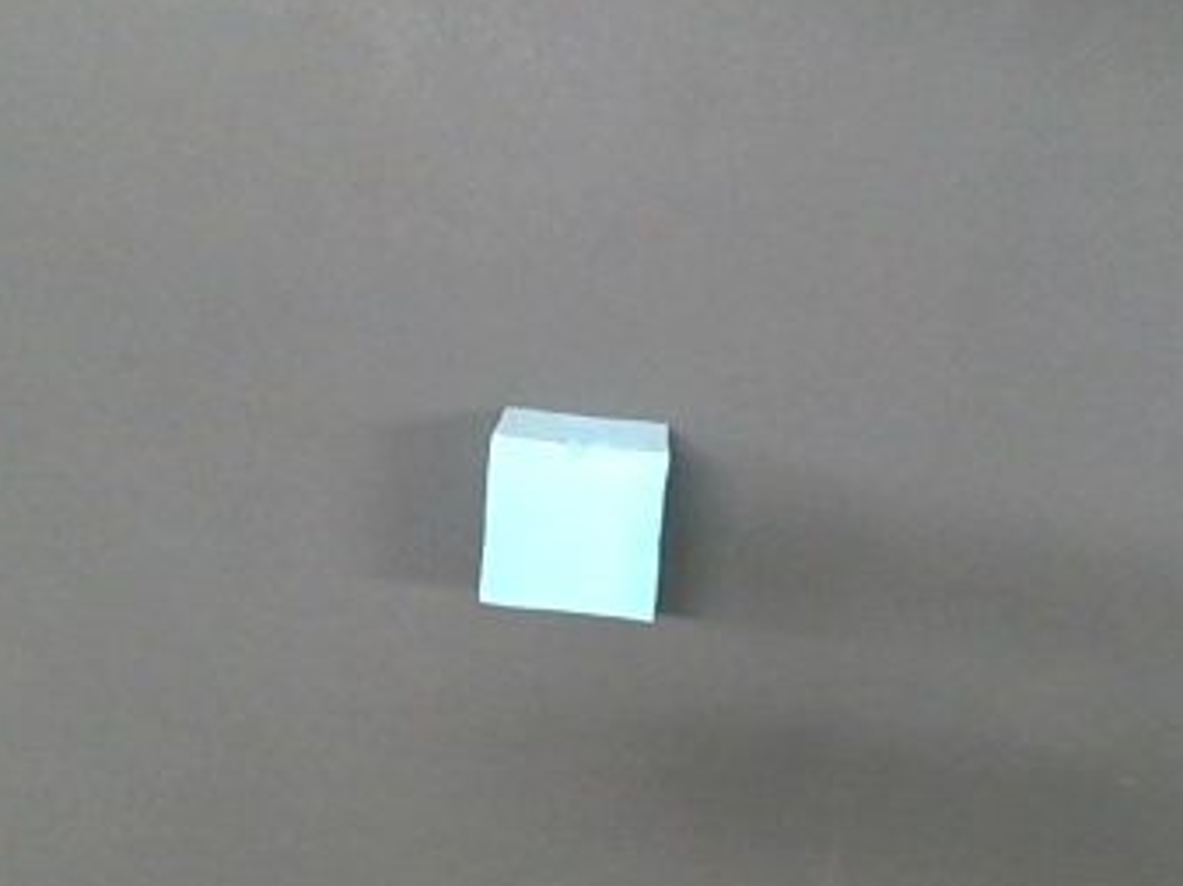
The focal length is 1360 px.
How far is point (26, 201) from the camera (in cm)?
48.6
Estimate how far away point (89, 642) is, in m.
0.53
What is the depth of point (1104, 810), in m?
0.54
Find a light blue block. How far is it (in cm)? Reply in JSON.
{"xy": [579, 485], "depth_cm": 44.5}
